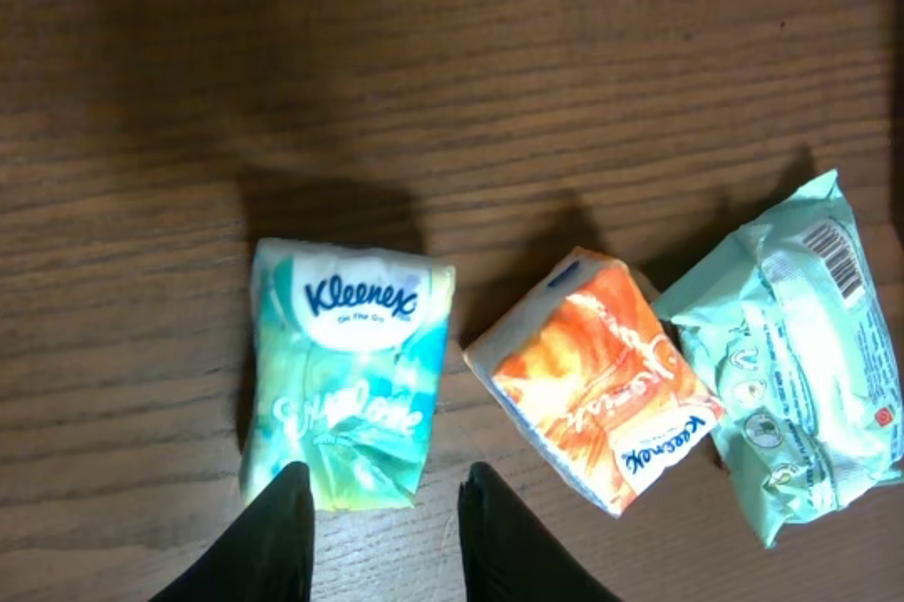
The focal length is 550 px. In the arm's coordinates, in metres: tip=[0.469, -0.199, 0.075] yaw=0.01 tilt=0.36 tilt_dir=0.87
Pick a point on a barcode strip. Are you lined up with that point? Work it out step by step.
Barcode strip: at (826, 241)
Where the gripper would land: (333, 397)
Offset right in the image ≈ 0.166 m
Offset up in the image ≈ 0.038 m
Image right, in the arm's axes = (cos(yaw), sin(yaw)) = (cos(0.01), sin(0.01)) = (1.000, 0.010)
Image up, in the arm's axes = (-sin(yaw), cos(yaw)) = (-0.010, 1.000)
Move = offset right × image right + offset up × image up = 0.166 × (1.000, 0.010) + 0.038 × (-0.010, 1.000) = (0.166, 0.040) m
New position = tip + move = (0.469, -0.199) + (0.166, 0.040) = (0.635, -0.159) m
Distance to move = √(0.166² + 0.040²) = 0.171 m
Lined up (within 0.02 m)? 0.171 ≥ 0.02, so no
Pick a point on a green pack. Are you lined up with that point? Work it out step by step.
Green pack: at (770, 308)
Where the gripper would land: (333, 397)
Offset right in the image ≈ 0.140 m
Offset up in the image ≈ 0.018 m
Image right, in the arm's axes = (cos(yaw), sin(yaw)) = (cos(0.01), sin(0.01)) = (1.000, 0.010)
Image up, in the arm's axes = (-sin(yaw), cos(yaw)) = (-0.010, 1.000)
Move = offset right × image right + offset up × image up = 0.140 × (1.000, 0.010) + 0.018 × (-0.010, 1.000) = (0.140, 0.019) m
New position = tip + move = (0.469, -0.199) + (0.140, 0.019) = (0.609, -0.180) m
Distance to move = √(0.140² + 0.019²) = 0.141 m
Lined up (within 0.02 m)? 0.141 ≥ 0.02, so no
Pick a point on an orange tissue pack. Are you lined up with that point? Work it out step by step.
Orange tissue pack: at (603, 395)
Where the gripper would land: (333, 397)
Offset right in the image ≈ 0.082 m
Offset up in the image ≈ -0.007 m
Image right, in the arm's axes = (cos(yaw), sin(yaw)) = (cos(0.01), sin(0.01)) = (1.000, 0.010)
Image up, in the arm's axes = (-sin(yaw), cos(yaw)) = (-0.010, 1.000)
Move = offset right × image right + offset up × image up = 0.082 × (1.000, 0.010) + (-0.007) × (-0.010, 1.000) = (0.082, -0.006) m
New position = tip + move = (0.469, -0.199) + (0.082, -0.006) = (0.551, -0.205) m
Distance to move = √(0.082² + (-0.006)²) = 0.082 m
Lined up (within 0.02 m)? 0.082 ≥ 0.02, so no
